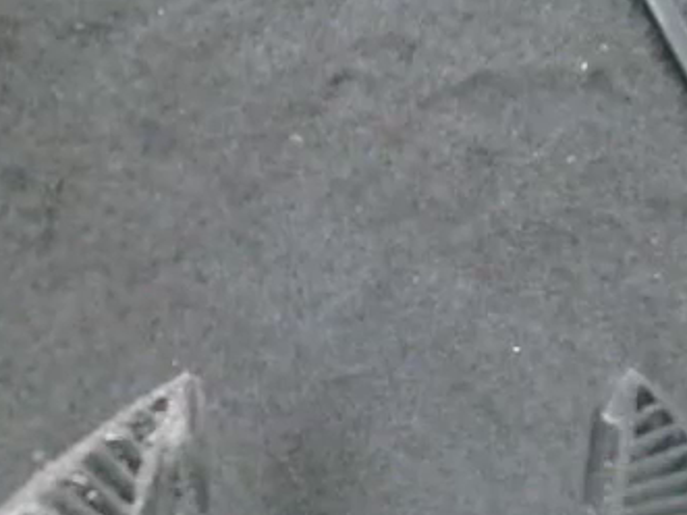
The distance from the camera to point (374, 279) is 0.155 m.
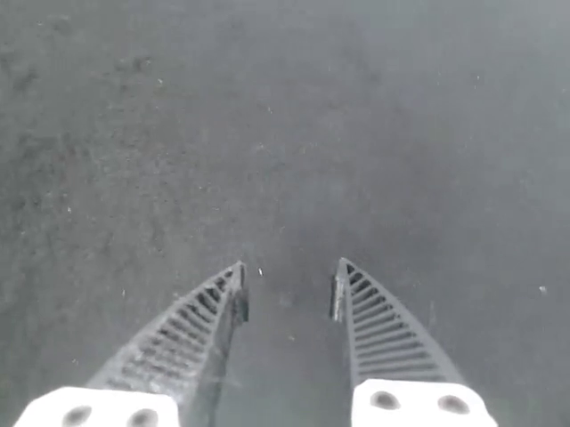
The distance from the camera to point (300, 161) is 0.209 m.
